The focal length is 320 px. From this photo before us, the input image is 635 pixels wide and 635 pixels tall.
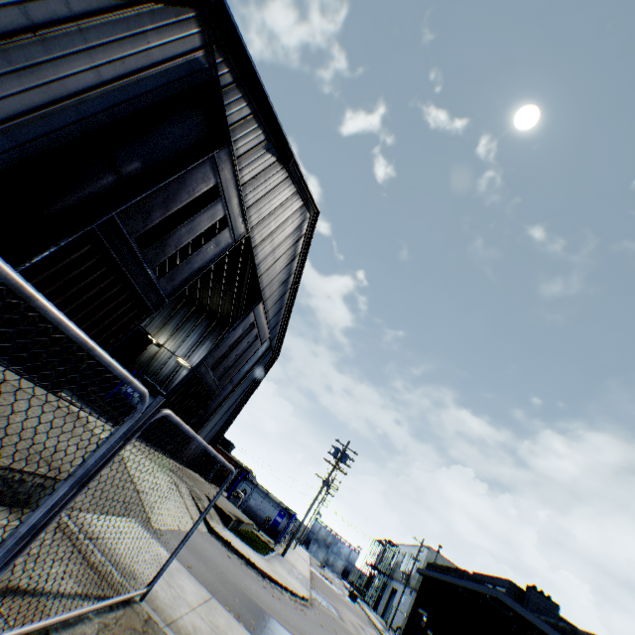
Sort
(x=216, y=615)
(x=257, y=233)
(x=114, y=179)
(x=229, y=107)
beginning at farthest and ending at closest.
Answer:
1. (x=257, y=233)
2. (x=229, y=107)
3. (x=114, y=179)
4. (x=216, y=615)

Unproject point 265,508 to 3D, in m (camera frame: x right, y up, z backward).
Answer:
(-5.28, -19.36, -32.19)

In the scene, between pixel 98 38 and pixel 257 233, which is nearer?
pixel 98 38

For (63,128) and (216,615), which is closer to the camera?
(216,615)

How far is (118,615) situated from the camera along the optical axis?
4.18 m

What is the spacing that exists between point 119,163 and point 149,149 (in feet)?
3.76

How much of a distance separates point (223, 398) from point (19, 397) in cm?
1643

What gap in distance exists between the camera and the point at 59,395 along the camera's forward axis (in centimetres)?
1132

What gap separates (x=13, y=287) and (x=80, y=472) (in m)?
1.68

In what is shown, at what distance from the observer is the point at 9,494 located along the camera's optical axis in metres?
4.47

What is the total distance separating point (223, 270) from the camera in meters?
27.8

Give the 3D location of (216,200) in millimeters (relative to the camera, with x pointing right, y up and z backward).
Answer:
(-4272, 4946, -13469)

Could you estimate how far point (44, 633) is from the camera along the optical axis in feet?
10.3

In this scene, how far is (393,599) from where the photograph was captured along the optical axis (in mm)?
44969

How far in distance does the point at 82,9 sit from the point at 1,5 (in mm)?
1619

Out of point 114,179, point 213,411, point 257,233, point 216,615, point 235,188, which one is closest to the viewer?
point 216,615

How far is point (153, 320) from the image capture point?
31.0m

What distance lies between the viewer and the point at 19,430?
5707 millimetres

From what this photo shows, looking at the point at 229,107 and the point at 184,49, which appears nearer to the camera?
the point at 184,49

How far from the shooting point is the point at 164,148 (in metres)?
11.1

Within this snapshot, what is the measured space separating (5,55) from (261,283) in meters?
14.3

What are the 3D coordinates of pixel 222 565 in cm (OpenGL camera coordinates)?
(-322, -842, -1080)

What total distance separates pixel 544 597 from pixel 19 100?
39.3 m
